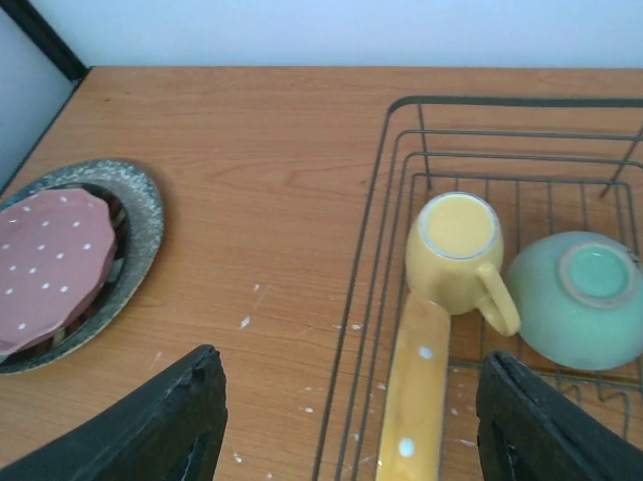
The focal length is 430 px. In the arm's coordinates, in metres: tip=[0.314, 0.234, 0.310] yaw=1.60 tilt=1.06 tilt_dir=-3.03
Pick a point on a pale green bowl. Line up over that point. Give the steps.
Pale green bowl: at (581, 290)
Where the gripper would land: (393, 423)
Offset right in the image ≈ 0.136 m
Offset up in the image ≈ 0.099 m
Image right, in the arm's axes = (cos(yaw), sin(yaw)) = (cos(1.60), sin(1.60)) = (-0.029, 1.000)
Image up, in the arm's axes = (-sin(yaw), cos(yaw)) = (-1.000, -0.029)
Move = offset right × image right + offset up × image up = 0.136 × (-0.029, 1.000) + 0.099 × (-1.000, -0.029) = (-0.103, 0.133) m
New position = tip + move = (0.314, 0.234) + (-0.103, 0.133) = (0.211, 0.367) m
Distance to move = √((-0.103)² + 0.133²) = 0.168 m
Lined up to begin with (within 0.02 m)? 0.168 ≥ 0.02, so no
